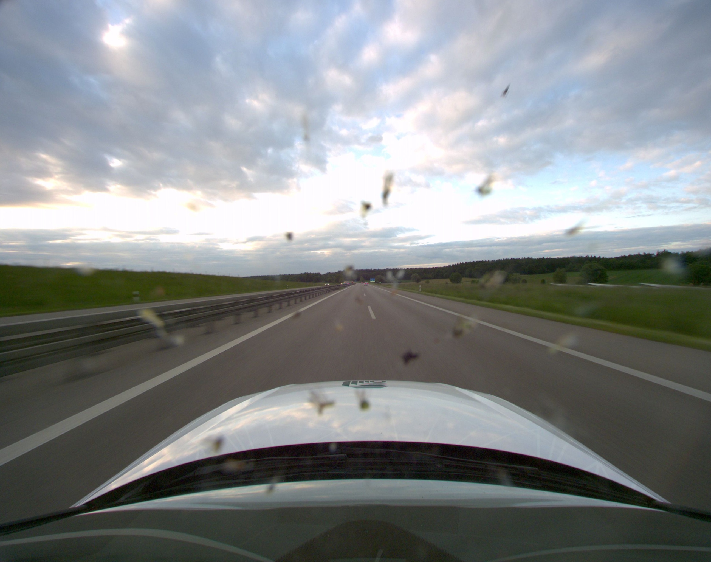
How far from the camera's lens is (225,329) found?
9.19 metres

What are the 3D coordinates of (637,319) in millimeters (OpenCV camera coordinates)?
(9864, 1394, 9461)

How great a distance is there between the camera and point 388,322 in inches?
380

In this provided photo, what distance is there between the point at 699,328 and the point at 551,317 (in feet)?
11.9

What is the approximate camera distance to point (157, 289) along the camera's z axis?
108ft

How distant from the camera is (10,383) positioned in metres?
4.62

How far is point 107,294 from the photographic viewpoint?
25.8m

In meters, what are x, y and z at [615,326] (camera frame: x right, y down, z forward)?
(7.87, 1.45, 8.21)

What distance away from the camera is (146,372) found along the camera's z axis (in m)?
4.61

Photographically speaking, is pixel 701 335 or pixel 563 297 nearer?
pixel 701 335

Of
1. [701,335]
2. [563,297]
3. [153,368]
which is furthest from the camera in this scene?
[563,297]

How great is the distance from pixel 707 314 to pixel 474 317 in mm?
6280

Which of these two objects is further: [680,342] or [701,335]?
[701,335]

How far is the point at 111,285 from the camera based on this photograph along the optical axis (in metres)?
29.0

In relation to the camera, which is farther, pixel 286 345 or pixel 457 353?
pixel 286 345

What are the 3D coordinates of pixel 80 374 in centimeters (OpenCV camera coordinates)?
(-492, 165, 467)

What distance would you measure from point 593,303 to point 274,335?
13.1 m

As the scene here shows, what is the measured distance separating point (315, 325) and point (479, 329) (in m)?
5.34

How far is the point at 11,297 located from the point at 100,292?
6171 millimetres

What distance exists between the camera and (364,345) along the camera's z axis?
627 cm

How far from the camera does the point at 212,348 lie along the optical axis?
240 inches

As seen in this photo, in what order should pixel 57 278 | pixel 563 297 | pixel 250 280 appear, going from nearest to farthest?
pixel 563 297 < pixel 57 278 < pixel 250 280

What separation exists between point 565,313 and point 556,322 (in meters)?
3.83
